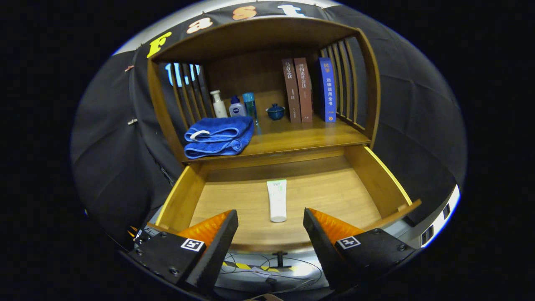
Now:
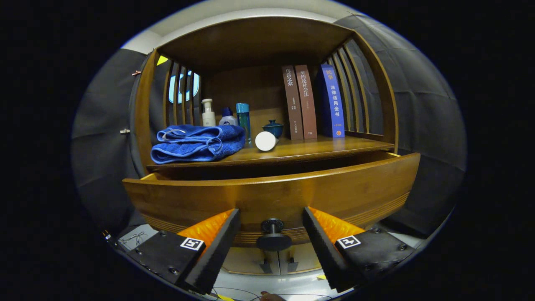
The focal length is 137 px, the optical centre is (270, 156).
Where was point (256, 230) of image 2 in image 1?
hidden
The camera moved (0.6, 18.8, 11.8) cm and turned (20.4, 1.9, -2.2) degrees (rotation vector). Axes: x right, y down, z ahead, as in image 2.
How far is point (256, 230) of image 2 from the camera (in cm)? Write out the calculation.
In image 1: hidden, so can't triangulate
Depth by eye ≈ 14.5 cm
